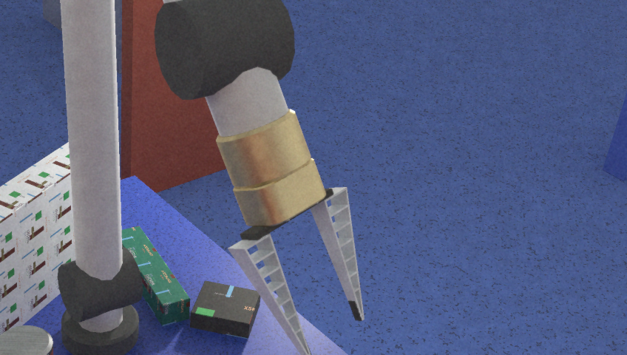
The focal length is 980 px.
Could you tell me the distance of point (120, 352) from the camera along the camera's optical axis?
1315 millimetres

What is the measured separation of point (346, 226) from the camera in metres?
0.87

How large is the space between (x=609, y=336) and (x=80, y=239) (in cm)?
195.1

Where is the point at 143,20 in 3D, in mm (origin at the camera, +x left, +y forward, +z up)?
(482, 2773, 444)

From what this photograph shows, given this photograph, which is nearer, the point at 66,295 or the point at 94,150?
the point at 94,150

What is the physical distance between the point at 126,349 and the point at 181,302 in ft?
0.34

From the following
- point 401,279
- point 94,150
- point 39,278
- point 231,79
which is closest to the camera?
point 231,79

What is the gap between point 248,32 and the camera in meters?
0.76

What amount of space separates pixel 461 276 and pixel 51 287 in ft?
5.76

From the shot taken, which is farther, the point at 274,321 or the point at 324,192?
the point at 274,321

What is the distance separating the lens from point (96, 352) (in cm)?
129.8

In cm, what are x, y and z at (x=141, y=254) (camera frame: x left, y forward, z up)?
(25.5, 145.6, -11.4)

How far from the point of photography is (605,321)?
2837mm

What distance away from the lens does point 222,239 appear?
2.96 metres

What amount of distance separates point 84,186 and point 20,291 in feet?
0.73

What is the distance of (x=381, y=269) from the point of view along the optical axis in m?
2.93

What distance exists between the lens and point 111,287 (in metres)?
1.27
